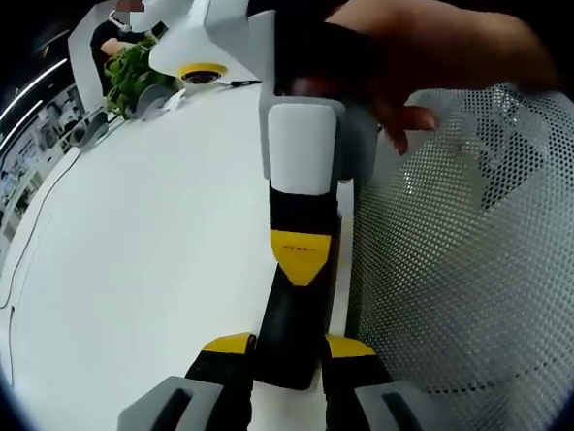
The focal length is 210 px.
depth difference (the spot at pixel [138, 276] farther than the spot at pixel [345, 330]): 2.5 centimetres
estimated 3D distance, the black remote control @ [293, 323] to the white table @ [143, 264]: 14.2 centimetres
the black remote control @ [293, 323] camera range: 10.7 centimetres
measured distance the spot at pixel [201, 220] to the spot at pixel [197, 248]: 3.0 centimetres
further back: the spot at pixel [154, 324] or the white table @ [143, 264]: the white table @ [143, 264]
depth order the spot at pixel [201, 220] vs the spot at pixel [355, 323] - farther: the spot at pixel [201, 220]
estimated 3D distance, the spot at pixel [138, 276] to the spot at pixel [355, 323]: 18.3 centimetres
